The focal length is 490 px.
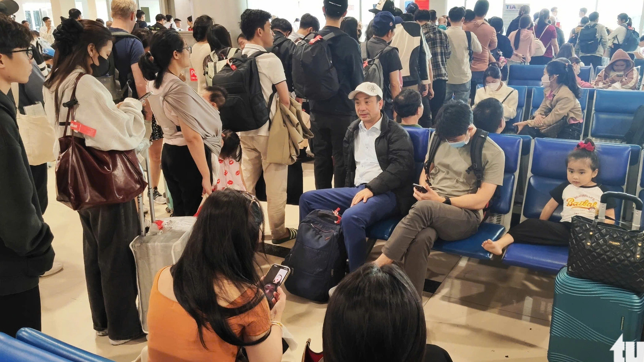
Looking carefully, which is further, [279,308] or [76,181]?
[76,181]

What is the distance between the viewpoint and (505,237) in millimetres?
2732

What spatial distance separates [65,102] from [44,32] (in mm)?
11983

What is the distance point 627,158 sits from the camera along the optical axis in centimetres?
270

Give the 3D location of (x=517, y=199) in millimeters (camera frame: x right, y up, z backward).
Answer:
(1315, -128, -3198)

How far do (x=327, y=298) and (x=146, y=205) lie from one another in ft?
8.70

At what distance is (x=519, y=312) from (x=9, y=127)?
2.70 m

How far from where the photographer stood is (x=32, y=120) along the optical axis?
3104mm

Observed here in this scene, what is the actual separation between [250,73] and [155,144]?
1597mm

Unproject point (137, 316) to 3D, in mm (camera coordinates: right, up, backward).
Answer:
(-1009, -739, -2754)

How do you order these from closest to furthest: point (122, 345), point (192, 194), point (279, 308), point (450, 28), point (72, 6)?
point (279, 308) → point (122, 345) → point (192, 194) → point (450, 28) → point (72, 6)

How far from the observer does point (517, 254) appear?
259 cm

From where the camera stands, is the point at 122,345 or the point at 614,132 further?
the point at 614,132

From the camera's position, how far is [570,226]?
261cm

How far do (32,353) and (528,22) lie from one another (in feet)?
26.0

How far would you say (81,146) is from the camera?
90.2 inches

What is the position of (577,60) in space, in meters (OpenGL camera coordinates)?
(3.62, 1.71, -6.64)

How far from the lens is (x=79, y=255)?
3.93 m

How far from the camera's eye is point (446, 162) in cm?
306

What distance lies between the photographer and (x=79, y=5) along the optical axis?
1723 cm

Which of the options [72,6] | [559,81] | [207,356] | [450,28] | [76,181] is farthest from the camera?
[72,6]

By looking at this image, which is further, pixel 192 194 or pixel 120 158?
pixel 192 194

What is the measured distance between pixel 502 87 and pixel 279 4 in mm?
16499
